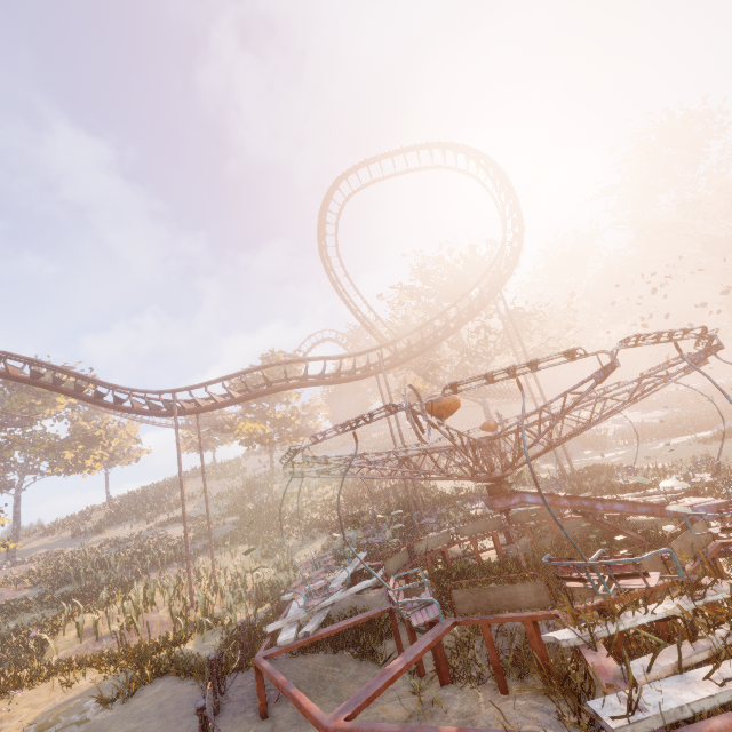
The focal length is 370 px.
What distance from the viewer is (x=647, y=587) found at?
12.8 ft

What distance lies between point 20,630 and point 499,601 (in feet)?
77.7

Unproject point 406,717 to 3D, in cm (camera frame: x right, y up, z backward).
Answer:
(61, -527, -548)

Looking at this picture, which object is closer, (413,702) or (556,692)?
(556,692)

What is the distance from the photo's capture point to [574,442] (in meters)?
34.4

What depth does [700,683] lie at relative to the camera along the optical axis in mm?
3152

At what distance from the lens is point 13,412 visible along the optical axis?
120 feet

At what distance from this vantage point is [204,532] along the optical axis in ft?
106

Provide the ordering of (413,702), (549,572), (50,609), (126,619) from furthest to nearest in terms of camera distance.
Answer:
(50,609) → (126,619) → (549,572) → (413,702)

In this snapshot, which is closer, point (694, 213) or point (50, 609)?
point (50, 609)

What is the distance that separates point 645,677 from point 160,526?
44600mm

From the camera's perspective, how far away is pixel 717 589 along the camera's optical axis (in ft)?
15.3

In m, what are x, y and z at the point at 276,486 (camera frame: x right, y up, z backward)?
(-11.28, -15.17, -46.00)

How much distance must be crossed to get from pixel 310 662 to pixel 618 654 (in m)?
6.20

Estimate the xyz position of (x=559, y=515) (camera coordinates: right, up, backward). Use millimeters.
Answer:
(5909, -4550, -11156)

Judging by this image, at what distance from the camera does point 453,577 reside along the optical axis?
32.7 ft

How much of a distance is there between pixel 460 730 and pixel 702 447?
73.9ft

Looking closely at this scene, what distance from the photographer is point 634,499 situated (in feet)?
35.9

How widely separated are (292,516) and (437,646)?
2675 centimetres

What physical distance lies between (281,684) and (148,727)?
13.0 feet

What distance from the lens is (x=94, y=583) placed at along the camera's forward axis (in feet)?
71.2

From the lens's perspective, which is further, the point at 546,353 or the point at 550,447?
the point at 546,353

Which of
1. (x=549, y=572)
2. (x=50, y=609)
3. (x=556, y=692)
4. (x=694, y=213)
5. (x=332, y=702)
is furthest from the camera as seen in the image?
(x=694, y=213)
